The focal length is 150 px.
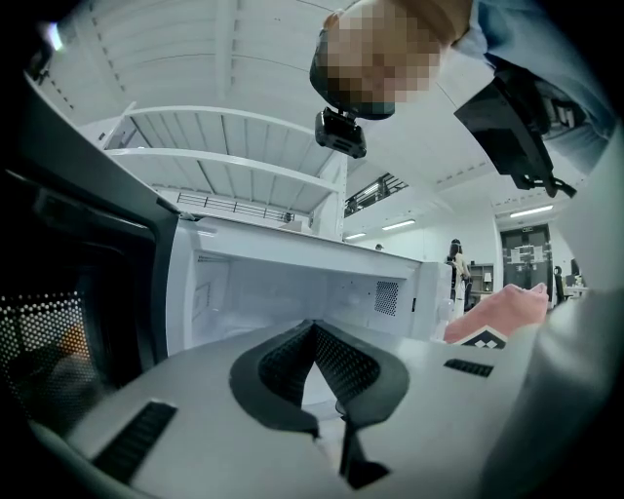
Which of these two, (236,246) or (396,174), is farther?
(396,174)

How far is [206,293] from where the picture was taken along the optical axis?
0.244m

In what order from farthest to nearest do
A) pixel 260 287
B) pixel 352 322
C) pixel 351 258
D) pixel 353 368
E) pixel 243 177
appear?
1. pixel 243 177
2. pixel 260 287
3. pixel 352 322
4. pixel 351 258
5. pixel 353 368

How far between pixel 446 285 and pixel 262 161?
62.47 inches

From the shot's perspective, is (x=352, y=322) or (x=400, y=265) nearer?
(x=400, y=265)

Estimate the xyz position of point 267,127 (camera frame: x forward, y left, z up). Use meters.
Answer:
(0.870, 0.324, 0.902)

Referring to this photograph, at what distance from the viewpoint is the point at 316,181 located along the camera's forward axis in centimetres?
87.0

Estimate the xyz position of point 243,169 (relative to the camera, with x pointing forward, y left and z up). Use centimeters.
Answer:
(80.8, 43.0, 50.9)

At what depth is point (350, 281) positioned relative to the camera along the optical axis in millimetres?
336

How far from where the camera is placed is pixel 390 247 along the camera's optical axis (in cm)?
462.0

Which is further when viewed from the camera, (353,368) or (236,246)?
(236,246)

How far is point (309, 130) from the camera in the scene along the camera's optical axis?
894 millimetres

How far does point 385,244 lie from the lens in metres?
4.804

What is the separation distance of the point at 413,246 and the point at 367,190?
246.7 centimetres

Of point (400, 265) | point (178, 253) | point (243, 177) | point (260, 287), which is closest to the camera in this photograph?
point (178, 253)

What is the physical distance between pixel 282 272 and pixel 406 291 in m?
0.293

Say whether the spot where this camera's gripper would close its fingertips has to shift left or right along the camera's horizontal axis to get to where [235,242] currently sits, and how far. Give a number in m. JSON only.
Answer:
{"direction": "left", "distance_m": 0.072}

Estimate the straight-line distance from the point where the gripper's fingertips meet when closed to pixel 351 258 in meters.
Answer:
0.075

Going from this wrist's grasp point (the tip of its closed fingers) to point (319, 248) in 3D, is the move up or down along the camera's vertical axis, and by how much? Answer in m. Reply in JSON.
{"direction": "up", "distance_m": 0.055}

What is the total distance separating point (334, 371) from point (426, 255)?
4.646 metres

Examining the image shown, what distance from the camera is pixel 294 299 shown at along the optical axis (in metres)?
0.401

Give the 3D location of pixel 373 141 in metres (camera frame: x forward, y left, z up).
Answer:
(1.847, -0.944, 1.650)

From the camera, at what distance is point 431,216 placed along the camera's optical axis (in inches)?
134.63

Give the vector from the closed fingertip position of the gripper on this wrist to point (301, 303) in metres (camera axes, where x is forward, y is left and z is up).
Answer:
(0.297, 0.037, -0.101)

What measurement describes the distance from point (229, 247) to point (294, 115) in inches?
86.86

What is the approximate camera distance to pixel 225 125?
32.37 inches

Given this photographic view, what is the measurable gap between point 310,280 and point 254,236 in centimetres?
31.0
